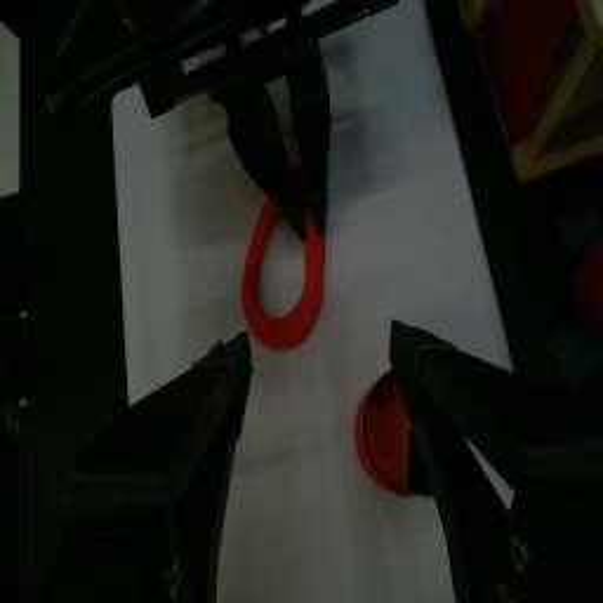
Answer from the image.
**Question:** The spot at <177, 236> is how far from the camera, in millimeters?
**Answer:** 276 mm

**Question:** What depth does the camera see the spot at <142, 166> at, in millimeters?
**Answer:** 292 mm

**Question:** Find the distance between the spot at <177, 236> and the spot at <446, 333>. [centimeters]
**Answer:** 19.5 cm

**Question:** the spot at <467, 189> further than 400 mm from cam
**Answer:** no

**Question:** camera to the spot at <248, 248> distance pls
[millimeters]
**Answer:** 255 mm

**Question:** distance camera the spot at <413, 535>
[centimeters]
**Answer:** 21.3 cm

